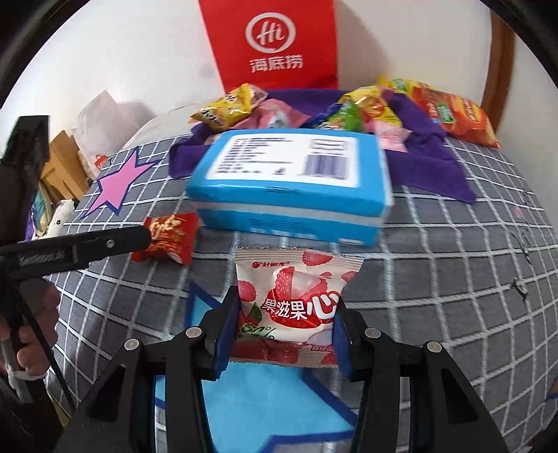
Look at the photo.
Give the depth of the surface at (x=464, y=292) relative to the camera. about 130 millimeters
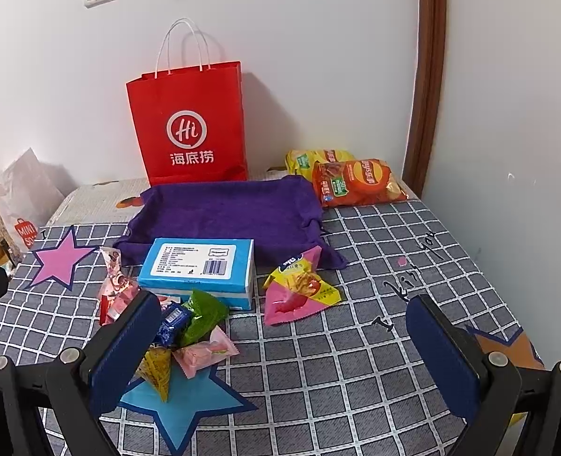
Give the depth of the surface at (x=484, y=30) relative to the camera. about 389 millimeters
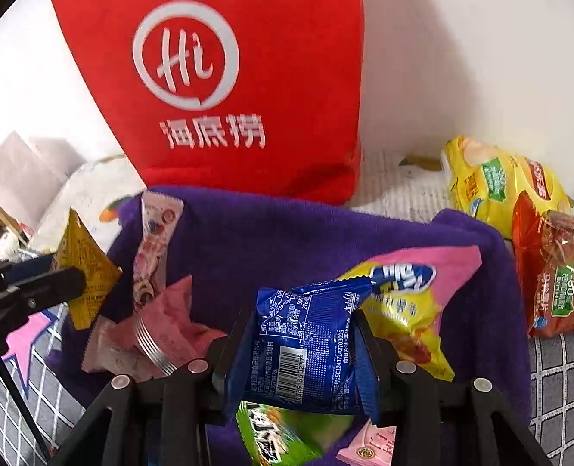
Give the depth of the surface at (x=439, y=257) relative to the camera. about 133 millimeters
